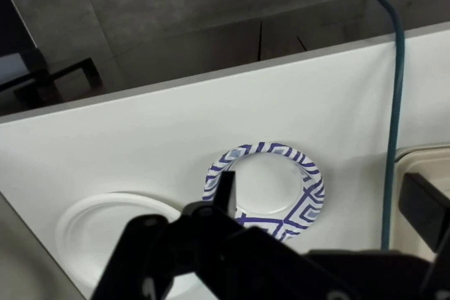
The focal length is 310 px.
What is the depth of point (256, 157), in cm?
39.3
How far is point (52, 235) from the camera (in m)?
0.462
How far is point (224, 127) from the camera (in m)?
0.373
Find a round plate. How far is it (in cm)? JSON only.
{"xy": [280, 186], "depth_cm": 41.7}
